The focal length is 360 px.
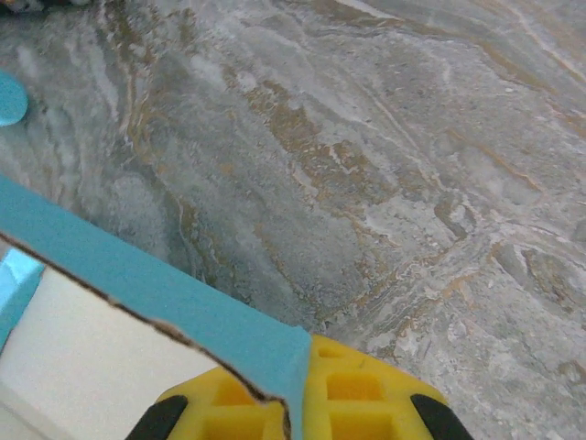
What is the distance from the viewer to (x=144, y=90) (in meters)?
0.265

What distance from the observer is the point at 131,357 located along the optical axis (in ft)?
0.761

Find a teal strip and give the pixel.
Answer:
(166, 293)

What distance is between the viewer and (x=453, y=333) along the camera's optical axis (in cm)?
20.7

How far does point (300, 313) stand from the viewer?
222mm

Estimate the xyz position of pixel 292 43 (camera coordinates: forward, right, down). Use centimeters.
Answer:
(25.2, -0.1, -12.5)

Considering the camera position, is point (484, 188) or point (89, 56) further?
point (89, 56)

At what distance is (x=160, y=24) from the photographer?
0.894ft

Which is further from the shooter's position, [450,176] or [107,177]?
[107,177]

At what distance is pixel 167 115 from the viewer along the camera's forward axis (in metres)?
0.259

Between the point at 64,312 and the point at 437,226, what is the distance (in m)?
0.254

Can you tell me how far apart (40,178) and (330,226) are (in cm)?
22.1

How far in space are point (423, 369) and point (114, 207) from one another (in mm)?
229

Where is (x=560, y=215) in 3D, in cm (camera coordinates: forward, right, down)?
(20.8, 15.6, -0.3)

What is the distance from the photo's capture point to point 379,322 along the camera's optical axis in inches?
8.43

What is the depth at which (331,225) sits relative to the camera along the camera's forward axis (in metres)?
0.228

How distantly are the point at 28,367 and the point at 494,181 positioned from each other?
0.331 metres

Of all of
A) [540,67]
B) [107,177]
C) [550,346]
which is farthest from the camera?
[107,177]
